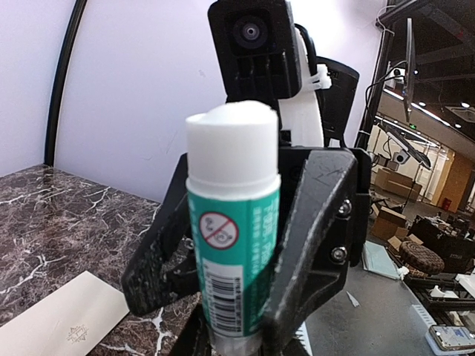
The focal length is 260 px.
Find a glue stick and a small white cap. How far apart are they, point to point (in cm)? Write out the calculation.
Glue stick: pixel (233, 182), depth ~ 5.1 cm
Small white cap: pixel (231, 139), depth ~ 5.0 cm
Gap in the image plane ~ 0.8 cm
Depth gap = 5.1 - 5.0 = 0.1 cm
Distance = sqrt(gap in the image plane**2 + depth gap**2) = sqrt(0.8**2 + 0.1**2) = 0.8 cm
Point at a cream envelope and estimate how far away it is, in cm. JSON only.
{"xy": [70, 322], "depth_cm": 25.5}
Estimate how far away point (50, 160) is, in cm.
77.8
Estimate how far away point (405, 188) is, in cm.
398.3
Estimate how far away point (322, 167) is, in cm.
9.4
